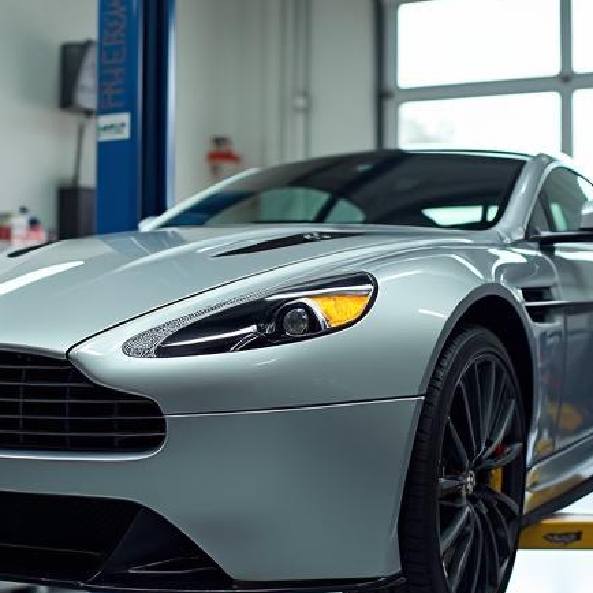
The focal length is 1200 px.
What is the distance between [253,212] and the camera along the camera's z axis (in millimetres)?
3267

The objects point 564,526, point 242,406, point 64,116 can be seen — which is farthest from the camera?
point 64,116

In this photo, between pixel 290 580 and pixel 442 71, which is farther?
pixel 442 71

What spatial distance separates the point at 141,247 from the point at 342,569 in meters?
0.86

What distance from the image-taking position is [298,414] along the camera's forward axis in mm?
1949

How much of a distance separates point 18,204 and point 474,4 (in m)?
3.40

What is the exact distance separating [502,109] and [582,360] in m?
5.11

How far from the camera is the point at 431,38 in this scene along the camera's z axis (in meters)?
8.22

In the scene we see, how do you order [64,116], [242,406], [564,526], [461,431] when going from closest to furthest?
[242,406] → [461,431] → [564,526] → [64,116]

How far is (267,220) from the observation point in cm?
318

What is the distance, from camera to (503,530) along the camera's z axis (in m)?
2.46

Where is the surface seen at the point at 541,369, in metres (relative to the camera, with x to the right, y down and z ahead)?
(0.55, 0.16, 2.71)

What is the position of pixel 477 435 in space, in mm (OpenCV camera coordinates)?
(354, 272, 2357)

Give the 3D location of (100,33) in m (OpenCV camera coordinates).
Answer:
(-0.61, -0.82, 3.75)

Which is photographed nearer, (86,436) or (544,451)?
(86,436)

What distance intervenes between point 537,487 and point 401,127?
5.71 metres

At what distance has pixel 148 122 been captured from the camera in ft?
12.3

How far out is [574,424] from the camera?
307 centimetres

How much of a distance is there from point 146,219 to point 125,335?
5.43 feet

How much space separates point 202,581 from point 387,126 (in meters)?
6.62

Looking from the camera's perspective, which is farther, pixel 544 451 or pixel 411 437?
pixel 544 451

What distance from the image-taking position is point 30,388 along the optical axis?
201cm

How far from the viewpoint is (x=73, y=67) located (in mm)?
6876
